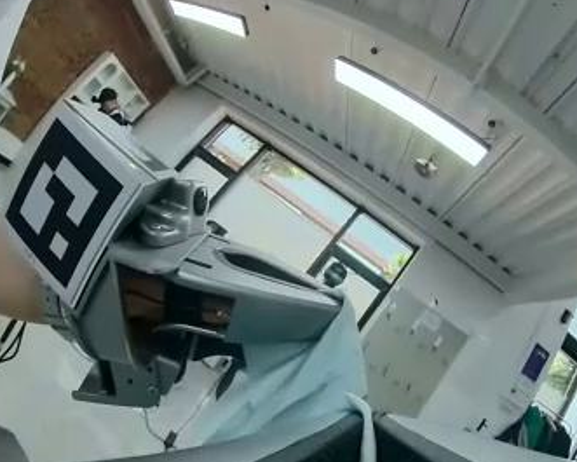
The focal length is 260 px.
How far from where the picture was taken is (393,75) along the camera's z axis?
5.942ft

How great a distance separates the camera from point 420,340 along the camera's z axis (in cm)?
212.3

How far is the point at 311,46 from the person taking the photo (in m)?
2.20

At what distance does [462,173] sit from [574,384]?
3.74m

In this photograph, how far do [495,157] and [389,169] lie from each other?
4.293 ft

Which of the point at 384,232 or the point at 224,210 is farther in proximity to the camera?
the point at 224,210

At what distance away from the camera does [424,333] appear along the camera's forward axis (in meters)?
2.13

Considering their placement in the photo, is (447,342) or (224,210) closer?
(447,342)

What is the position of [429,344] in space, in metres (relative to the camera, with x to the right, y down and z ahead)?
(1.308, 1.074, 2.088)

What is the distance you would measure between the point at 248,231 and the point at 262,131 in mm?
1381

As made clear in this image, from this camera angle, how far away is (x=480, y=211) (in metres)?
2.12

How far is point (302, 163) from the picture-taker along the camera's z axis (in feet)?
11.91

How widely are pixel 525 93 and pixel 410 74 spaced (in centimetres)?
82.3

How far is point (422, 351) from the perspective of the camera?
2087mm

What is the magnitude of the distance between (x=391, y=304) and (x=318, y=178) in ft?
6.55

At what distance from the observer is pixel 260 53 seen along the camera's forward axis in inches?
110.39

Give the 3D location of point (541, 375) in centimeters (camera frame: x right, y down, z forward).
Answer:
(303.8, 174.1, 192.6)

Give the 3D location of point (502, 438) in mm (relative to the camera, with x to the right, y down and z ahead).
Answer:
(2370, 2421, 1774)

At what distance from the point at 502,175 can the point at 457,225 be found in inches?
41.63

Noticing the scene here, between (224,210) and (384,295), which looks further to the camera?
(224,210)

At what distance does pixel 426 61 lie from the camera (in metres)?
1.33
